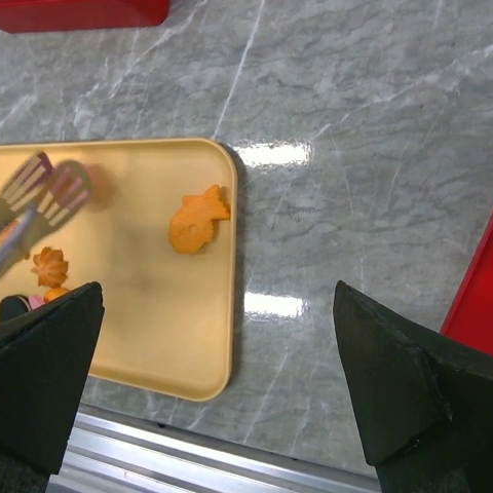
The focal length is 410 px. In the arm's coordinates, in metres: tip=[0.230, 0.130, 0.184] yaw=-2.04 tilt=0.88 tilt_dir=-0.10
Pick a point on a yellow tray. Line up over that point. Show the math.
Yellow tray: pixel (165, 339)
Spot straight below the gripper: (316, 252)
Gap right in the picture ≈ -0.132 m
Gap up in the picture ≈ -0.084 m
Picture right, in the arm's axes = (cos(yaw), sin(yaw)) = (cos(-2.04), sin(-2.04)) = (-0.452, -0.892)
Picture up, in the arm's axes = (-sin(yaw), cos(yaw)) = (0.892, -0.452)
Move = gap right * picture right + gap up * picture up = -0.132 * (-0.452, -0.892) + (-0.084) * (0.892, -0.452) = (-0.015, 0.156) m
Target = tip + move = (0.230, 0.130) + (-0.015, 0.156) = (0.215, 0.286) m
Distance to move = sqrt((-0.015)^2 + 0.156^2) = 0.157 m
Lined up before the move (within 0.02 m)? 0.157 >= 0.02, so no
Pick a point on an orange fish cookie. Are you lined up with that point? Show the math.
Orange fish cookie: pixel (191, 225)
Spot straight below the gripper: (316, 252)
Gap right in the picture ≈ -0.096 m
Gap up in the picture ≈ 0.020 m
Picture right, in the arm's axes = (cos(yaw), sin(yaw)) = (cos(-2.04), sin(-2.04)) = (-0.452, -0.892)
Picture up, in the arm's axes = (-sin(yaw), cos(yaw)) = (0.892, -0.452)
Move = gap right * picture right + gap up * picture up = -0.096 * (-0.452, -0.892) + 0.020 * (0.892, -0.452) = (0.061, 0.077) m
Target = tip + move = (0.230, 0.130) + (0.061, 0.077) = (0.291, 0.207) m
Distance to move = sqrt(0.061^2 + 0.077^2) = 0.098 m
Lined up (within 0.02 m)? 0.098 >= 0.02, so no
